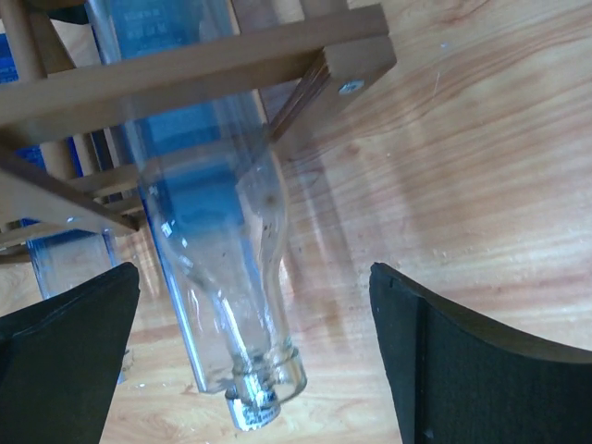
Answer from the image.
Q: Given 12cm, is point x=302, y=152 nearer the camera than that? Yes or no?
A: No
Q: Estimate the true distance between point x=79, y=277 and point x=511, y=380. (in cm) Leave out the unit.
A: 33.2
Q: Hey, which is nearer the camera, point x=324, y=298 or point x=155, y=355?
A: point x=324, y=298
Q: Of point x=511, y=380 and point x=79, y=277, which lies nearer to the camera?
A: point x=511, y=380
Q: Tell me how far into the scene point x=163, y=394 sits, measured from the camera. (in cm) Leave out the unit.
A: 42.3
